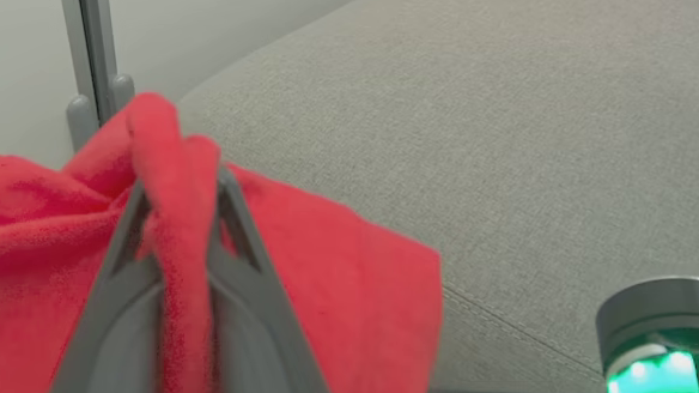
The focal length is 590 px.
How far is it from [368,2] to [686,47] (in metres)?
0.343

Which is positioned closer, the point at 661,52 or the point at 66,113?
the point at 661,52

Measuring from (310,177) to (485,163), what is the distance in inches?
5.28

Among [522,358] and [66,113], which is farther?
[66,113]

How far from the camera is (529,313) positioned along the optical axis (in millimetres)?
414

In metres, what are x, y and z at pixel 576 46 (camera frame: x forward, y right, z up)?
(0.650, 0.225, 0.154)

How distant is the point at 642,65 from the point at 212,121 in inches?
16.32

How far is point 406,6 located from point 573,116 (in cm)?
27.3

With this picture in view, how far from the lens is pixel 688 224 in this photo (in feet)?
1.529

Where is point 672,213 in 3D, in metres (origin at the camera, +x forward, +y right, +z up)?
(0.470, 0.219, -0.010)

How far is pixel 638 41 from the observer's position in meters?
0.669

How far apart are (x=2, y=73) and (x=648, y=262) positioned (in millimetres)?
650

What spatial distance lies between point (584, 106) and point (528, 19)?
176 millimetres

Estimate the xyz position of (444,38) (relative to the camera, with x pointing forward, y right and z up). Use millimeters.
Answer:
(649, 98, 168)

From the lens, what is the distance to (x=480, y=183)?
477mm

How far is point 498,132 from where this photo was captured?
1.715 ft

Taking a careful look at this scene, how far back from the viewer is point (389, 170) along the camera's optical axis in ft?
1.591

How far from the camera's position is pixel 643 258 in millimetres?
437

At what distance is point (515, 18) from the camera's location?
0.697m

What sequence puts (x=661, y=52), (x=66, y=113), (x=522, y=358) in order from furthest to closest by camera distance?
(x=66, y=113) → (x=661, y=52) → (x=522, y=358)

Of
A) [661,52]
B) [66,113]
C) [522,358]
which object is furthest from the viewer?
[66,113]

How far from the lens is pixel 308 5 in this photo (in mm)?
1144
